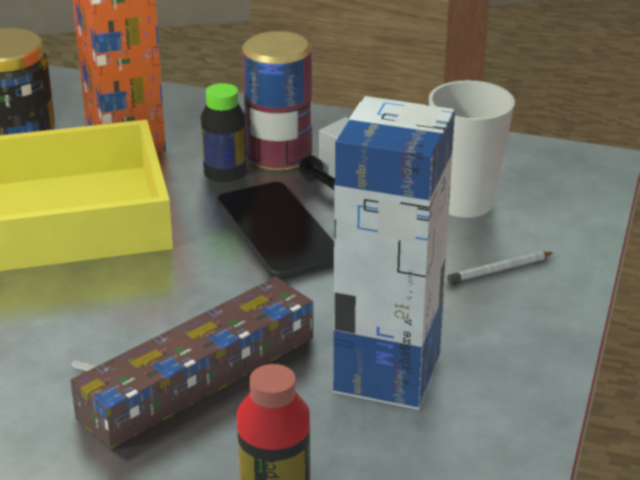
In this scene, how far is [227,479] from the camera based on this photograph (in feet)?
3.14

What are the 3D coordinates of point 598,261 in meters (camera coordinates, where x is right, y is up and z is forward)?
(0.245, -0.019, 1.189)

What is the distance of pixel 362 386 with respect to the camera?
40.34 inches

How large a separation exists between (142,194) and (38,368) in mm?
265

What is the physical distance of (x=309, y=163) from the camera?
1.29 metres

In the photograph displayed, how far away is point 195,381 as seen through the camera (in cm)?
101.6

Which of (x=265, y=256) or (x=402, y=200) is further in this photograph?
(x=265, y=256)

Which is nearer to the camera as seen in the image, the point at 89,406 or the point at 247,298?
the point at 89,406

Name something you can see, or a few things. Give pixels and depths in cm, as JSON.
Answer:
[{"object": "box", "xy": [390, 248], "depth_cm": 95.0}, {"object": "can", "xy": [277, 99], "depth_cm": 127.5}]

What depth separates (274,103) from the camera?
50.29 inches

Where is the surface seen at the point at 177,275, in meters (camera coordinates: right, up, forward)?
(-0.123, -0.031, 1.171)

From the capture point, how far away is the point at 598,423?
7.980ft

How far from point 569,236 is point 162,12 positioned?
2797 millimetres

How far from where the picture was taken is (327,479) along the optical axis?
0.96 metres

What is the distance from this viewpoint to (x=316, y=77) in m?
2.48

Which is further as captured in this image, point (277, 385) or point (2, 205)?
point (2, 205)

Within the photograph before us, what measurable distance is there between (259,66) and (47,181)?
234 millimetres

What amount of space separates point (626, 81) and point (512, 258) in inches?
99.66
